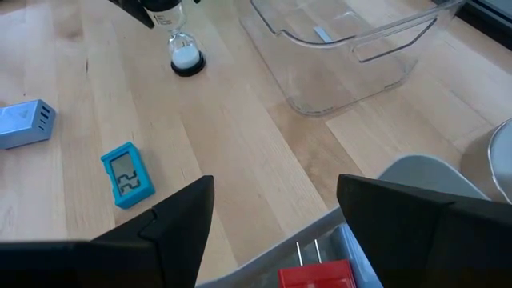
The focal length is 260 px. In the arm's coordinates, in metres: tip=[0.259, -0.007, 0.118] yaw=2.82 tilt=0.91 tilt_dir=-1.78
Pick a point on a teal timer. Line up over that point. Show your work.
Teal timer: at (132, 185)
Going straight down, the gripper lands at: (288, 245)
Offset right in the picture: about -0.149 m
Offset up in the picture: about 0.055 m
Picture right, in the arm's axes = (cos(yaw), sin(yaw)) = (cos(2.82), sin(2.82)) = (-0.949, 0.316)
Picture up, in the arm's axes = (-sin(yaw), cos(yaw)) = (-0.316, -0.949)
Move = offset right * picture right + offset up * picture up = -0.149 * (-0.949, 0.316) + 0.055 * (-0.316, -0.949) = (0.124, -0.099) m
Target = tip + move = (0.259, -0.007) + (0.124, -0.099) = (0.383, -0.106) m
Distance to move = sqrt(0.124^2 + (-0.099)^2) = 0.159 m
Already lined up (within 0.02 m)? 0.159 >= 0.02, so no
